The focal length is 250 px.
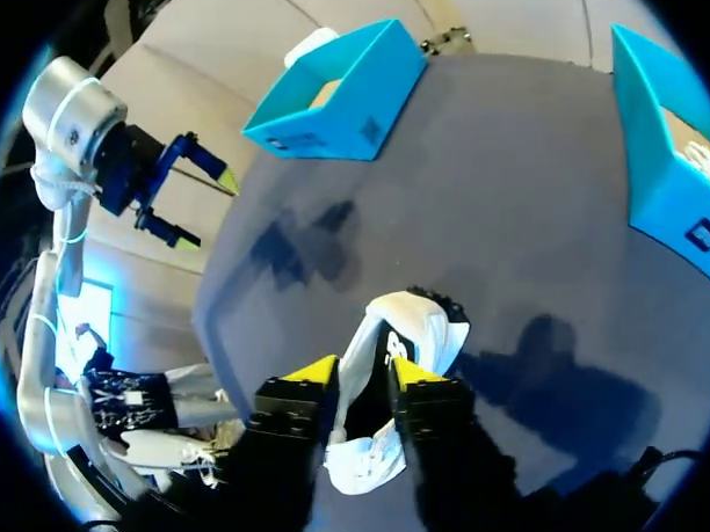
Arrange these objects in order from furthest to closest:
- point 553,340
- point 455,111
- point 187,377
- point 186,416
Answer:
point 187,377 → point 186,416 → point 455,111 → point 553,340

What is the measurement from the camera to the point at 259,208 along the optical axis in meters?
0.614

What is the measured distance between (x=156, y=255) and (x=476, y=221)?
80.17 inches

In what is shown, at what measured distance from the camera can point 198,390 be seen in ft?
4.338

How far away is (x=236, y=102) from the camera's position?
130.4 centimetres

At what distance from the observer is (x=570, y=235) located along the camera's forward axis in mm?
196

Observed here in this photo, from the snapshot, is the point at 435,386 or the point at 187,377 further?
the point at 187,377

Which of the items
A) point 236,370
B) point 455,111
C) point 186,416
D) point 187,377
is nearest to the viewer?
point 455,111

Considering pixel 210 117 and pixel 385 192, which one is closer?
pixel 385 192

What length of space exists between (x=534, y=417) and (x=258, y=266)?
582 mm

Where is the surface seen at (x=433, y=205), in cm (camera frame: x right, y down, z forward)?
(10.6, -8.2, 31.4)

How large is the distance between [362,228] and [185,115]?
155.3 cm

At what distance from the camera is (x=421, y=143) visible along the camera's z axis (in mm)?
349

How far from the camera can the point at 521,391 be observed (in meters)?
0.192

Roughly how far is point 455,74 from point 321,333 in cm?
54.2

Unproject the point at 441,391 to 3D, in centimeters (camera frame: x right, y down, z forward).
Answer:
(3.2, 4.6, 7.8)

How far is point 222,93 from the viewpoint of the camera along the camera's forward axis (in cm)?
119.9

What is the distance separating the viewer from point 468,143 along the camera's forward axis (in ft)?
0.983

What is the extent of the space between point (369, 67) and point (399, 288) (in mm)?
358

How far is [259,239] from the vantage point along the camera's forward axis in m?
0.568

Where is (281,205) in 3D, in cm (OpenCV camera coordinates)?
(-17.4, -14.1, 54.5)

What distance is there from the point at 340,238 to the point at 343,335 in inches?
6.18

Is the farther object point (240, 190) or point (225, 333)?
point (240, 190)
